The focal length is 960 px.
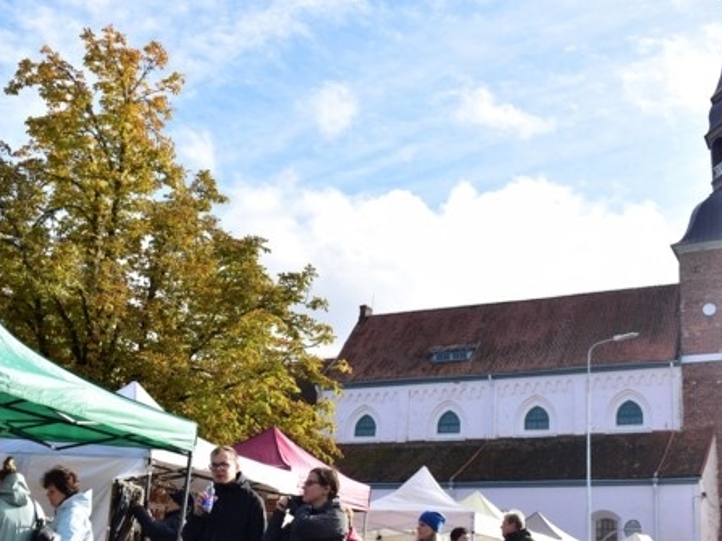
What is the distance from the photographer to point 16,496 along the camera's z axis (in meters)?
6.86

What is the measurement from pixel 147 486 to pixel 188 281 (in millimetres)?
7803

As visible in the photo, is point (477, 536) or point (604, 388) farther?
point (604, 388)

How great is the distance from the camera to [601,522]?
4006cm

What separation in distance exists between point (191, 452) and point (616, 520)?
33359 millimetres

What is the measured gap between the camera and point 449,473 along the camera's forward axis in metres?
43.2

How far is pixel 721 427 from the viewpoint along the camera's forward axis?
41138mm

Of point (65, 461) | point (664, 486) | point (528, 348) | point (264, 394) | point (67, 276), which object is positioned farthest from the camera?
point (528, 348)

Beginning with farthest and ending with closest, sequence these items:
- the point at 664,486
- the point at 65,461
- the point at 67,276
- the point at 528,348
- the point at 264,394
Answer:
1. the point at 528,348
2. the point at 664,486
3. the point at 264,394
4. the point at 67,276
5. the point at 65,461

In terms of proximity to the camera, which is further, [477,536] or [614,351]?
[614,351]

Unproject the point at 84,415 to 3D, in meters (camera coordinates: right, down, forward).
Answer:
(-2.39, 1.26, 8.26)

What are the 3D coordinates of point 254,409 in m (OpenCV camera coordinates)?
(-2.27, 2.96, 20.36)

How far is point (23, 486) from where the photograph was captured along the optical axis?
22.7 feet

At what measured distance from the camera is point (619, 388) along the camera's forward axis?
44.3m

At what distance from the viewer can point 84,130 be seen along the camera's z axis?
760 inches

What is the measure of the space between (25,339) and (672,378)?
32113 millimetres

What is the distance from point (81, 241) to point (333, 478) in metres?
13.4

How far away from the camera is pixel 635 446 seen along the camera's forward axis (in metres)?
41.8

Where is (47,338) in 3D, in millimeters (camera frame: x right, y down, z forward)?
(-5969, 1294, 18225)

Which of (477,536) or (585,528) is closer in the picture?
(477,536)

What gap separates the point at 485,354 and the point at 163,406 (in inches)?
1255

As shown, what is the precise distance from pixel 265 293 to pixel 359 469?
27.0 metres

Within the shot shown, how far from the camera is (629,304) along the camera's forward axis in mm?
47660
